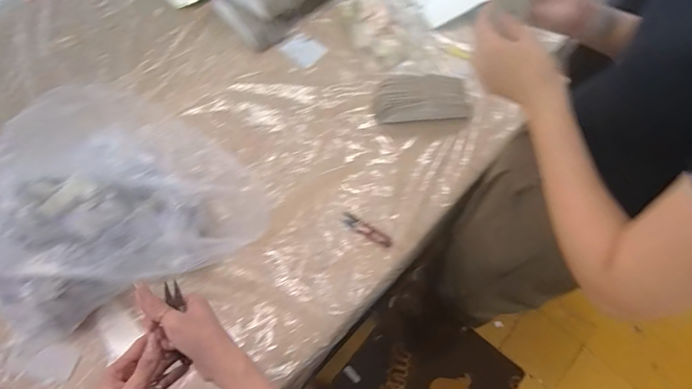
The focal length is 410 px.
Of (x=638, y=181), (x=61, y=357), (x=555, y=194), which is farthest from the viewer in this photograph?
(x=61, y=357)

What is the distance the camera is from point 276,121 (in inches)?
32.29

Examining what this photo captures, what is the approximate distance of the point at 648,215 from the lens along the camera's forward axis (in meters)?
0.355

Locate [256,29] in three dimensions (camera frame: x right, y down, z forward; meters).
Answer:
(-0.197, -0.362, 0.907)

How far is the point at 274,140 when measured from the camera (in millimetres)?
802

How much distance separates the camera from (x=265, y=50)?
0.899 metres

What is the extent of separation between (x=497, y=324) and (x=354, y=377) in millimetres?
702

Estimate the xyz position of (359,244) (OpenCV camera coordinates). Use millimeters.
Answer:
(24, 88, 720)

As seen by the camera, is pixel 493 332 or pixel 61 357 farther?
pixel 493 332

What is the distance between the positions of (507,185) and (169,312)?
0.468 m

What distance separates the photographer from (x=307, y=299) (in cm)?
67.3

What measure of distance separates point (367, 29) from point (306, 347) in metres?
0.648

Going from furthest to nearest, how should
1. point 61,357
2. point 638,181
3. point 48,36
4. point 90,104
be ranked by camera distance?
point 48,36 → point 61,357 → point 90,104 → point 638,181

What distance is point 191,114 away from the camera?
82.3 cm

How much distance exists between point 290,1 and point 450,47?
370 mm

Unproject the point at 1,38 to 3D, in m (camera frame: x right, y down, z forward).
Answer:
(-0.720, -0.326, 0.861)

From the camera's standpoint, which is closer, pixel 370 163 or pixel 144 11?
pixel 370 163

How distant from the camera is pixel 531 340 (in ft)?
4.423

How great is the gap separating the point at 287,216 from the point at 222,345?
13.27 inches

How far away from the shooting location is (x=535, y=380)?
1.290m

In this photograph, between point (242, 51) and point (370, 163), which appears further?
point (242, 51)

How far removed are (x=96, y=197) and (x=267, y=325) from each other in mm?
325

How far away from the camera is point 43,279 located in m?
0.556
